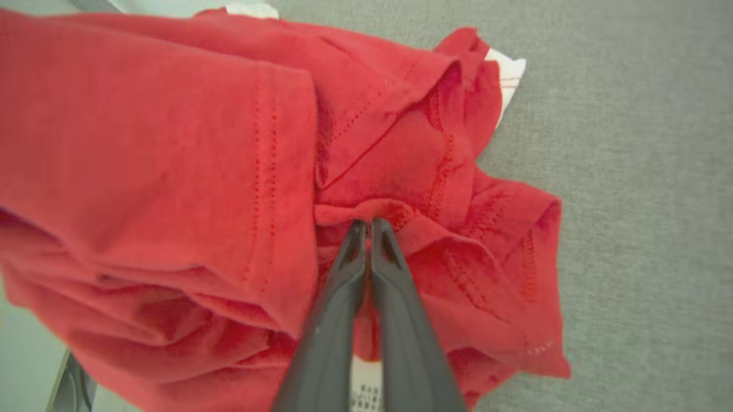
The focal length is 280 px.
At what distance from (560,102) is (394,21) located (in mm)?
121

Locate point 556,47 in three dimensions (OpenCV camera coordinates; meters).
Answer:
(0.100, -0.079, 0.143)

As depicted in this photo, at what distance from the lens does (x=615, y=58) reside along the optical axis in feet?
0.432

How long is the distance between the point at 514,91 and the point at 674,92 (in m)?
0.068

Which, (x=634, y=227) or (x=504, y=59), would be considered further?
(x=504, y=59)

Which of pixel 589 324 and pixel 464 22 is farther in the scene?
pixel 464 22

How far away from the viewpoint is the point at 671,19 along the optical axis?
0.132 m

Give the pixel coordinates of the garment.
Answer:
(171, 149)

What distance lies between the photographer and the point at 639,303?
0.325ft

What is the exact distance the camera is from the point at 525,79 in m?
0.141

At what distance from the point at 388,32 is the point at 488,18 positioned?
0.062m

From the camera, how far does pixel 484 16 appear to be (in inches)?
6.54

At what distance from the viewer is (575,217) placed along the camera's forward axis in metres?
0.114

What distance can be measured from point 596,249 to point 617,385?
0.049m

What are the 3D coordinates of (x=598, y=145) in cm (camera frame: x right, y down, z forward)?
(10.2, -2.3, 12.0)

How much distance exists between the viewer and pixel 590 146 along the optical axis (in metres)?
0.121

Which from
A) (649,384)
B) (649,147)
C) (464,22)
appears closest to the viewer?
(649,384)

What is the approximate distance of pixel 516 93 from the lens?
14.0cm
